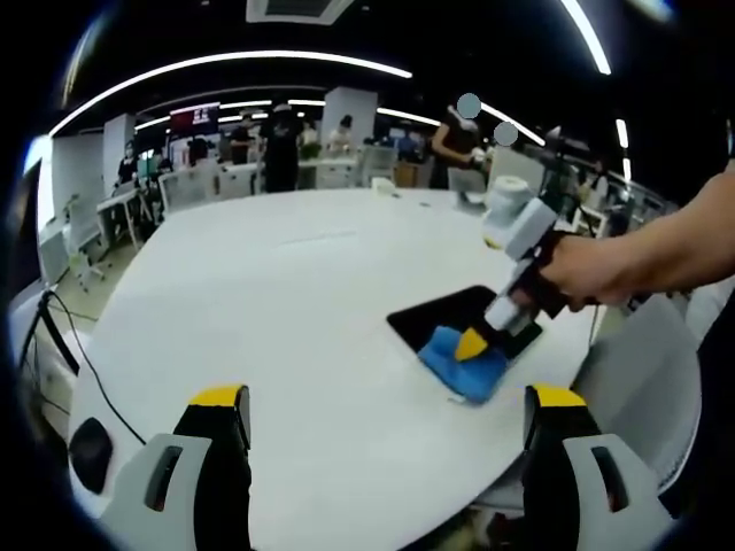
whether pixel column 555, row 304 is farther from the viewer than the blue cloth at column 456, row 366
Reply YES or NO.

NO

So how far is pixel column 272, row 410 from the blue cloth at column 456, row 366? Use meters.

Roughly 0.199 meters

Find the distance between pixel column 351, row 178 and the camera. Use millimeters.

Roughly 2545 millimeters

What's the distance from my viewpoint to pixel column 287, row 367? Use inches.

Roughly 9.9 inches

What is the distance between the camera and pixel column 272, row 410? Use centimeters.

Roughly 20.1 centimeters

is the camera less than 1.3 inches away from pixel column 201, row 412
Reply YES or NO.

NO

